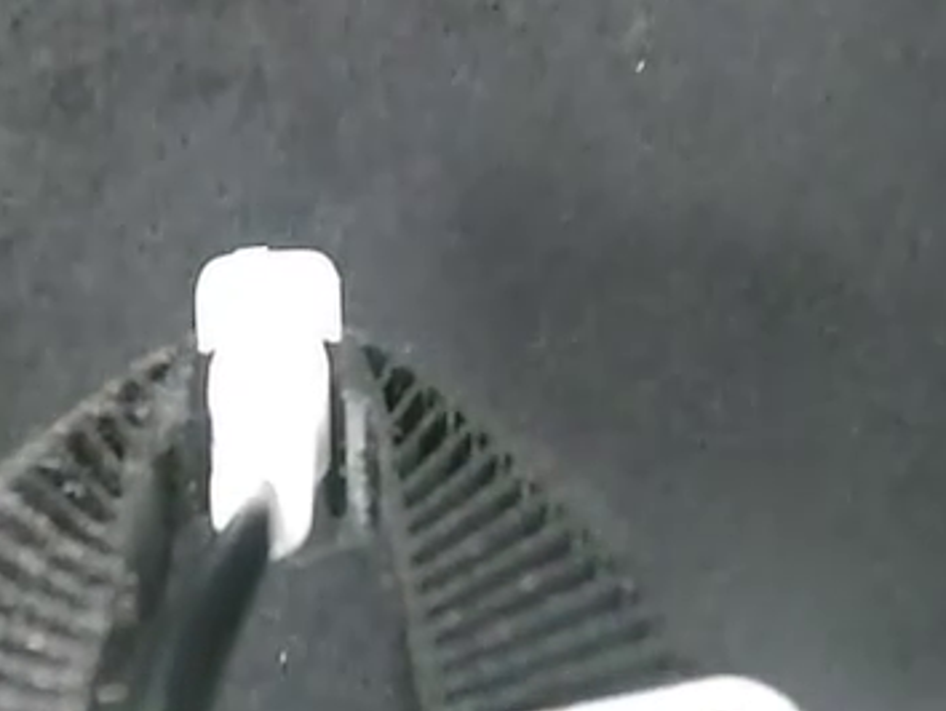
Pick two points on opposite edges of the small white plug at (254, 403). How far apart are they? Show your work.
Physical size ~ 1.2 cm
Edge pixels: (207, 403), (330, 403)
Size in pixels = 330 - 207 = 123 px
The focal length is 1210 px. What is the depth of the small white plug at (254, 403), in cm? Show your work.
Distance = focal length * physical size / size in pixels = 1210 * 1.2 / 123 = 11.8 cm
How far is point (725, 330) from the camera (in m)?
0.184
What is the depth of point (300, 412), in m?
0.119
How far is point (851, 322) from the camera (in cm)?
18.5
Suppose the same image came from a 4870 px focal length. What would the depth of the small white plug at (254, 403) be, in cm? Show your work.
Distance = focal length * physical size / size in pixels = 4870 * 1.2 / 123 = 47.5 cm
